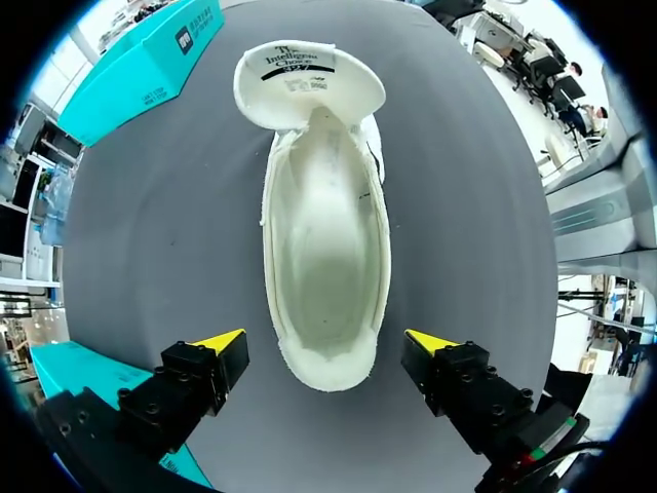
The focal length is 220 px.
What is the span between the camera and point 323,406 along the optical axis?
0.189 m

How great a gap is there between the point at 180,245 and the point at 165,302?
68mm

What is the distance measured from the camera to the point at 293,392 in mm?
189

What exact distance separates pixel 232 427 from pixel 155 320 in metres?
0.158

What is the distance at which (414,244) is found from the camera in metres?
0.213

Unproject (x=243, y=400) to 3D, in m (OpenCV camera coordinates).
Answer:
(-0.091, 0.162, 0.185)

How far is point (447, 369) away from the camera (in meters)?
0.063

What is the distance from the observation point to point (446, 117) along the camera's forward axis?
240 mm

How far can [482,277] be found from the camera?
214 mm

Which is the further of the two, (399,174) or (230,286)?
(399,174)

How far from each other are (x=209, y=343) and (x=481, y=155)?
369mm

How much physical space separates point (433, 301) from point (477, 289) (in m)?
0.068

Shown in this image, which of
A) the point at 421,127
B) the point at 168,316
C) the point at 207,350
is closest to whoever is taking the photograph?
the point at 207,350

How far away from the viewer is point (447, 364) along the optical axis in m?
0.064

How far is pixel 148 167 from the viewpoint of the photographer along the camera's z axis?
0.685 ft

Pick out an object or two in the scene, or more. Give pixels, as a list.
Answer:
- shoe (326, 278)

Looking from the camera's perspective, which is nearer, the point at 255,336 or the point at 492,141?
the point at 255,336

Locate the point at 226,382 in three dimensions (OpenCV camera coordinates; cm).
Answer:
(-4.2, 5.5, 7.2)
